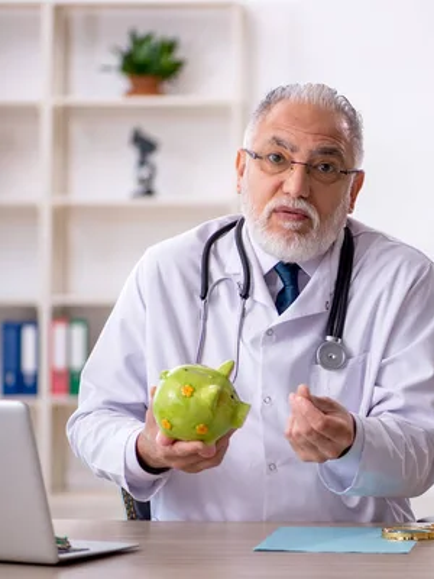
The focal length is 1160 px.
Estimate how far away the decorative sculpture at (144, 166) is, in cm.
502.0
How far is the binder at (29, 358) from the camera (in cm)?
501.2
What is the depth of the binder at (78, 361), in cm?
498.0
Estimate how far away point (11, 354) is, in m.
5.01
